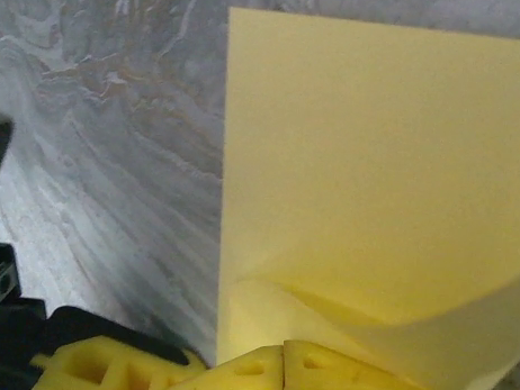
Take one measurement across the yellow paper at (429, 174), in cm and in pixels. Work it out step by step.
Real span: about 5.7 cm
Opposite edges: (407, 376), (445, 33)
Span in pixels = sqrt((445 - 407)^2 + (376 - 33)^2) = 345 px
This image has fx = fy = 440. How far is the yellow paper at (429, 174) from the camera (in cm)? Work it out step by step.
Distance = focal length * real span / span in pixels = 440 * 5.7 / 345 = 7.3 cm
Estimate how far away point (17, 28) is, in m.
0.183
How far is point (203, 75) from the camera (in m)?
0.105
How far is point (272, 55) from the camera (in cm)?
8.9
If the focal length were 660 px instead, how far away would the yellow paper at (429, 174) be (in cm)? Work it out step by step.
Distance = focal length * real span / span in pixels = 660 * 5.7 / 345 = 10.9 cm
